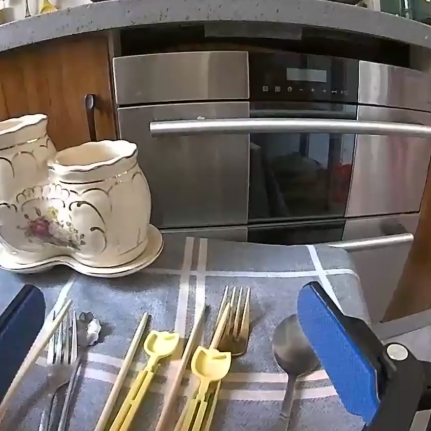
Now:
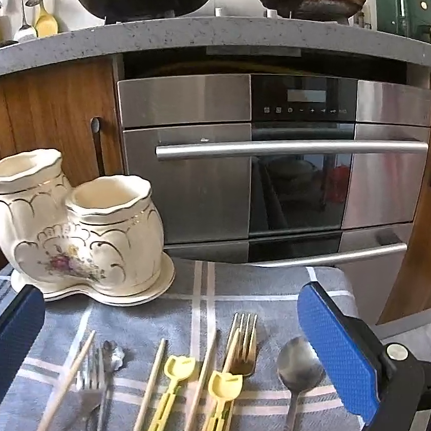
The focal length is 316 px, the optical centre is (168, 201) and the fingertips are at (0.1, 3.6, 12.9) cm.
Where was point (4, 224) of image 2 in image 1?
out of view
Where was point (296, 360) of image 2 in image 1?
[294, 338]
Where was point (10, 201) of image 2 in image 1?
out of view
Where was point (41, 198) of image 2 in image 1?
[22, 157]
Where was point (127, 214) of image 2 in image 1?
[108, 173]
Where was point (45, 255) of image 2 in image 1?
[24, 219]
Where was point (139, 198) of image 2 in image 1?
[123, 156]
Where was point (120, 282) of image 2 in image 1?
[100, 250]
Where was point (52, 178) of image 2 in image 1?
[35, 139]
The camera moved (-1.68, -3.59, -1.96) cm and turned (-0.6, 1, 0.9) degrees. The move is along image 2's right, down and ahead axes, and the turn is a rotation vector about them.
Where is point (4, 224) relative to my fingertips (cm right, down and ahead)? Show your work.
Match in image 1: out of view, so can't triangulate
Estimated depth ≈ 26.6 cm
Right of the camera ≈ -15.2 cm
Down from the camera ≈ 2.2 cm
From the fingertips = (right, down, depth) - fingertips = (-15.2, 2.2, 26.6) - (0.1, 3.6, 12.9) = (-15.3, -1.4, 13.7) cm
Between the fingers? no
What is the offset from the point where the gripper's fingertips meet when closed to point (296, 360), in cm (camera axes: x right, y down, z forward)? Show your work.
Match in image 1: (294, 338)
Lens distortion: too large to triangulate
Estimated depth ≈ 22.8 cm
Right of the camera ≈ 11.0 cm
Down from the camera ≈ 13.6 cm
From the fingertips = (right, down, depth) - fingertips = (11.0, 13.6, 22.8) - (0.1, 3.6, 12.9) = (10.9, 10.0, 9.9) cm
Between the fingers? no
